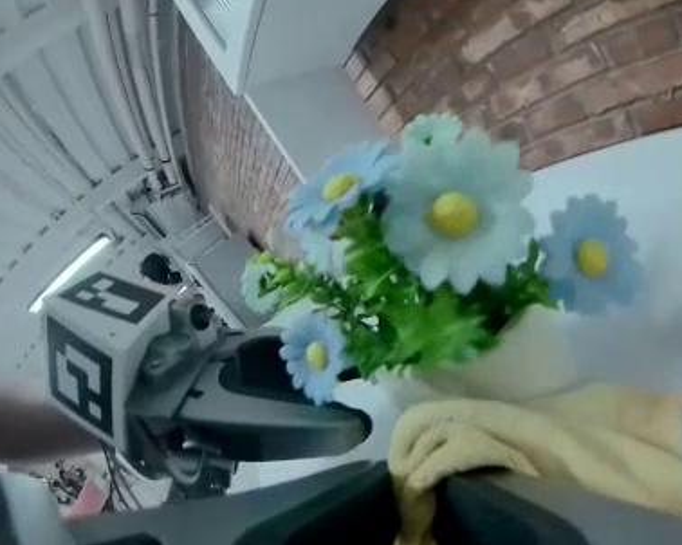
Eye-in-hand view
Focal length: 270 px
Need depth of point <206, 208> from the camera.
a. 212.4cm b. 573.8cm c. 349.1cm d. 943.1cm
c.
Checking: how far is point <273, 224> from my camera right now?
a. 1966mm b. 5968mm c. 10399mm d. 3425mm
a.
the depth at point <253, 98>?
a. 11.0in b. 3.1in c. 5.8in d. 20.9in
d.
